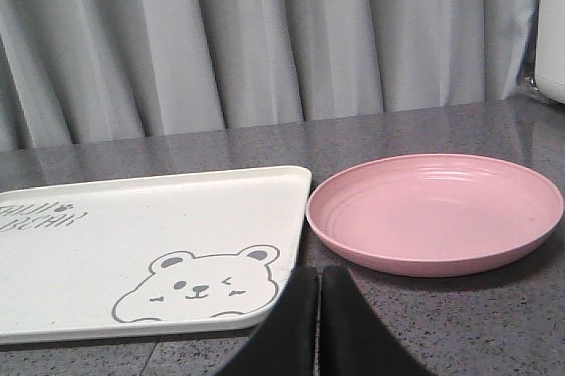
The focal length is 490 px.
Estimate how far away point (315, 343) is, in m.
0.087
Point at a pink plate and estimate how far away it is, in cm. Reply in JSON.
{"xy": [419, 215], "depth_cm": 42.3}
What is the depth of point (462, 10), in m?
0.730
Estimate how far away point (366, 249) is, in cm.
37.8
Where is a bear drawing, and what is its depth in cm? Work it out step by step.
Pixel: (186, 287)
Endpoints: (134, 289), (271, 278)
Apparent span = sqrt((271 - 134)**2 + (289 - 278)**2) = 137 px
Actual span ~ 10.4 cm
Depth = focal length * actual span / apparent span = 490 * 10.4 / 137 = 37.2 cm
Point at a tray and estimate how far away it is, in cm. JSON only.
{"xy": [179, 254], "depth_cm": 41.3}
